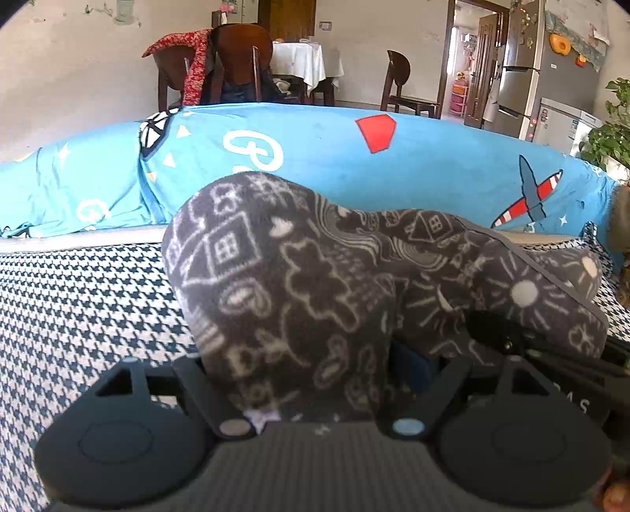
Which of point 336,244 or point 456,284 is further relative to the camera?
point 456,284

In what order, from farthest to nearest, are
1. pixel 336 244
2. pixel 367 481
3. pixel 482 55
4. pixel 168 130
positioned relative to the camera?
pixel 482 55, pixel 168 130, pixel 336 244, pixel 367 481

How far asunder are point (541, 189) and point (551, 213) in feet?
0.19

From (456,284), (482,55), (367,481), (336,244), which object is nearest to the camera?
(367,481)

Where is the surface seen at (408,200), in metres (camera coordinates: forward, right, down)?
(0.407, 0.128, -0.103)

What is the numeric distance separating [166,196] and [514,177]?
555 millimetres

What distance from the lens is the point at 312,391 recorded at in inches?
3.93

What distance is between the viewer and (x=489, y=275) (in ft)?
0.52

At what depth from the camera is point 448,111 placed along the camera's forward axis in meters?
3.60

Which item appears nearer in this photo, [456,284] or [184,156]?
[456,284]

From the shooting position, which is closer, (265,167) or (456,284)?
(456,284)

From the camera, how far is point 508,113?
5.367 ft

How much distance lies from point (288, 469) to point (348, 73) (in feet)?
13.46

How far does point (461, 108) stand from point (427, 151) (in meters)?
4.65

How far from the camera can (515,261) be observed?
0.15 m

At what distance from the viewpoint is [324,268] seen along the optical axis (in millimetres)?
117

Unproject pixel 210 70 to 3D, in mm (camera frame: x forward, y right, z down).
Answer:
(1102, -537, -972)

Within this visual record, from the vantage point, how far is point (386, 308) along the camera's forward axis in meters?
0.13

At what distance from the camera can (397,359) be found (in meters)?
0.12

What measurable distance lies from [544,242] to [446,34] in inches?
152.03

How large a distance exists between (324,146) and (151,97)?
1617mm

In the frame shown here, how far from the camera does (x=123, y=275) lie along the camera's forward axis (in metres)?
0.32

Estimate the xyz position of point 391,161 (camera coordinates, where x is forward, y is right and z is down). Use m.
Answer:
(0.384, 0.098, -0.154)
